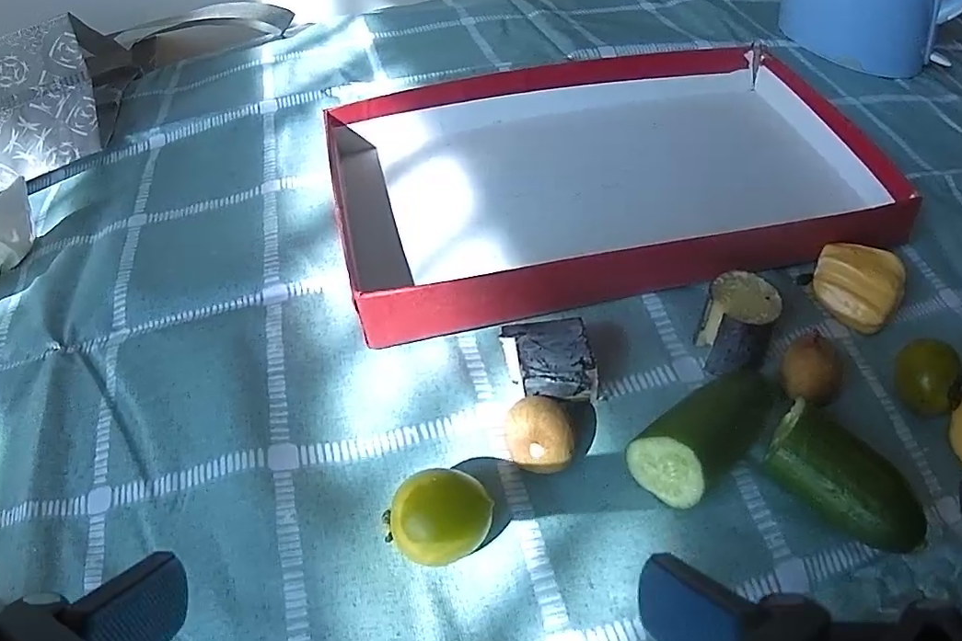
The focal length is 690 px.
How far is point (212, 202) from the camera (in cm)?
41.3
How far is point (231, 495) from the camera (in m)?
0.272
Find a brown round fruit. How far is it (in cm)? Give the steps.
Location: (539, 432)
Edge pixels: (539, 396), (539, 472)
Apparent span = 472 - 396 = 76 px
Physical span: about 2.8 cm
Distance from the camera = focal length * physical span / apparent span = 690 * 2.8 / 76 = 25.4 cm
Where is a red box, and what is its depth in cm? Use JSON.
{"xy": [489, 200], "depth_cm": 37.0}
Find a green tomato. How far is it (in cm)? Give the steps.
Location: (437, 520)
Edge pixels: (417, 562), (462, 472)
Apparent span = sqrt((462 - 417)^2 + (562 - 472)^2) = 101 px
Physical span: about 3.5 cm
Distance from the camera = focal length * physical span / apparent span = 690 * 3.5 / 101 = 23.9 cm
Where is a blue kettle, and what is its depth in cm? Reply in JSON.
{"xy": [867, 5], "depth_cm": 41.1}
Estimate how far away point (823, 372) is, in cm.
25.0
